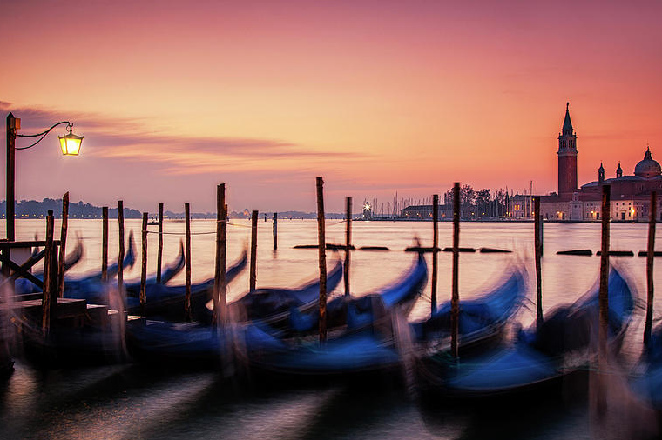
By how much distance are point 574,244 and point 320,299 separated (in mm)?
33600

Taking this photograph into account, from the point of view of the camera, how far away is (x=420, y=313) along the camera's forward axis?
12.0 meters

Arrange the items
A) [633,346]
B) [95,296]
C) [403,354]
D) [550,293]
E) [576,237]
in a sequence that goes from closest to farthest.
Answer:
[403,354] → [633,346] → [95,296] → [550,293] → [576,237]

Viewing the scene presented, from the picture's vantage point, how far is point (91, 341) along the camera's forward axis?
7.88 meters

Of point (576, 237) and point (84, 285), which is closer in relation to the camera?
point (84, 285)

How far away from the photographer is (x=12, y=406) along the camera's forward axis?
612 centimetres

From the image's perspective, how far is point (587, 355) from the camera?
7.30 m

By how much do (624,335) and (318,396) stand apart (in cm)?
446

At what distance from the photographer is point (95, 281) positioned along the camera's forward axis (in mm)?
13878

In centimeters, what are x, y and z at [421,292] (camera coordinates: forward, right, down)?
(1099, 155, 125)

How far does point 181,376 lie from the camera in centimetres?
728

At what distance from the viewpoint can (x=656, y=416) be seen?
5860 millimetres

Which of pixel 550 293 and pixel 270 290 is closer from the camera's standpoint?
pixel 270 290

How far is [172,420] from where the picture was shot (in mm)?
5832

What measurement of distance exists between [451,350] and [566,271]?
52.0 ft

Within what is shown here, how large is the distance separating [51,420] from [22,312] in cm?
165

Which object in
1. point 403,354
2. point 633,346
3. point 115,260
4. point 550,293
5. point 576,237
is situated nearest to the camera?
point 403,354

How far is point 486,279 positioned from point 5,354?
1503 centimetres

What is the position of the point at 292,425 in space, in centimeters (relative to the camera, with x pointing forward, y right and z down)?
(572, -35, 185)

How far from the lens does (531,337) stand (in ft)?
27.4

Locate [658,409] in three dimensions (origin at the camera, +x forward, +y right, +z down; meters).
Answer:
(5.95, 3.03, 1.76)

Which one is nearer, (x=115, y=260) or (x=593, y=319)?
(x=593, y=319)

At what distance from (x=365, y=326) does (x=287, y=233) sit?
5282 centimetres
